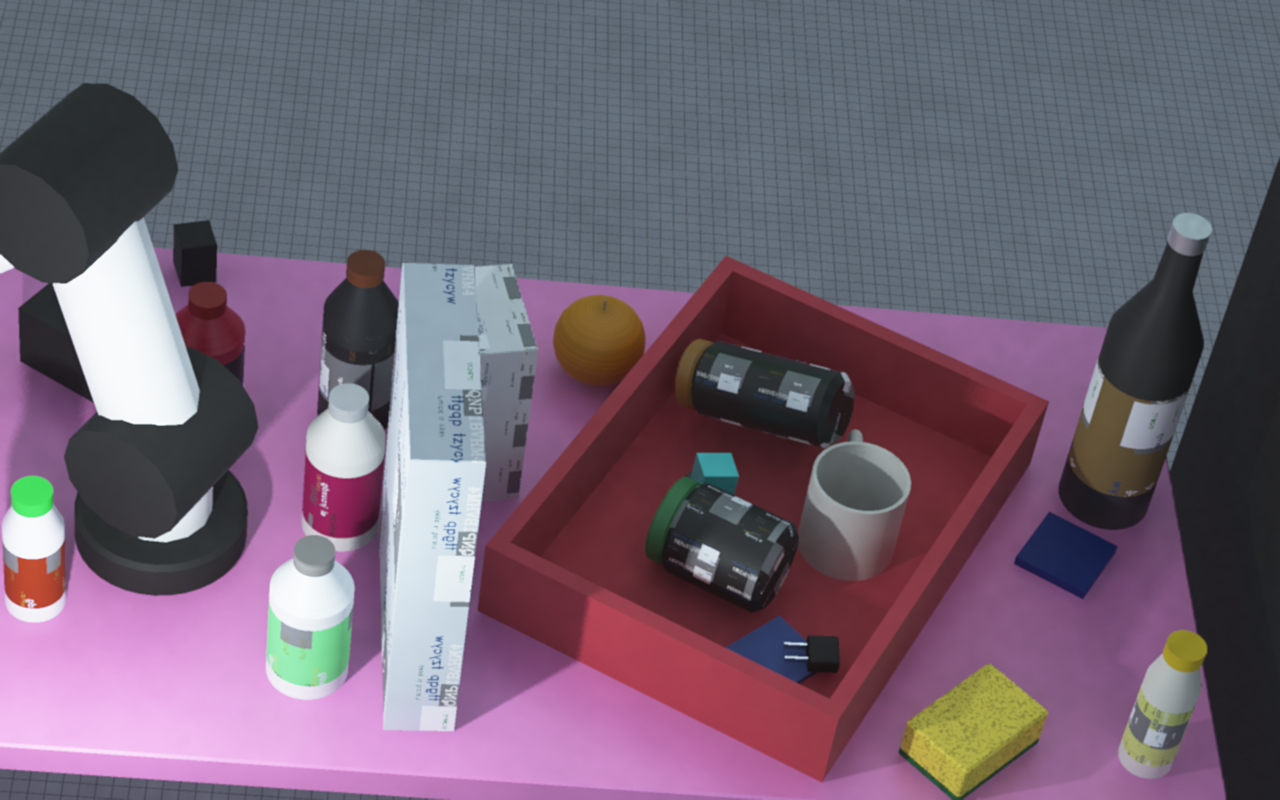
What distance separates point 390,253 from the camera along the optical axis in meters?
3.571

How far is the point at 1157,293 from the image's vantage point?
2352mm

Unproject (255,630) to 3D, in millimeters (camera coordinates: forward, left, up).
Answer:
(2316, 292, -175)

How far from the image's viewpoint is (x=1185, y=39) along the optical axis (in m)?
4.051

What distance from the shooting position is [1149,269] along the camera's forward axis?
3.712 m

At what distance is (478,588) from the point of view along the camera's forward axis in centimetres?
237.3

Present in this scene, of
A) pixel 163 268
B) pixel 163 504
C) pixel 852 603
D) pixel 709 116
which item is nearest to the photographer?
pixel 163 504

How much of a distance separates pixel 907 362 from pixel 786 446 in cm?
12.2

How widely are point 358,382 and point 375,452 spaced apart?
116mm

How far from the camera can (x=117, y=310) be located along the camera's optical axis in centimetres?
218.5

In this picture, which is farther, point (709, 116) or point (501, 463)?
point (709, 116)

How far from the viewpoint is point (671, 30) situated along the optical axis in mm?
3933

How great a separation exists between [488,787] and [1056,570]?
0.511 metres

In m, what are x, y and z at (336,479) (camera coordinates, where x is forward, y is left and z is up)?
(2.326, 0.232, -0.061)

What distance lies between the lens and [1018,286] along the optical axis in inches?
144.14

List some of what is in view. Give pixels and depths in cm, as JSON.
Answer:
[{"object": "sponge", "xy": [972, 732], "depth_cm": 227.9}]

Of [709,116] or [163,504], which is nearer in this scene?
[163,504]

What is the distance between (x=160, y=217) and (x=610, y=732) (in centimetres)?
146.5
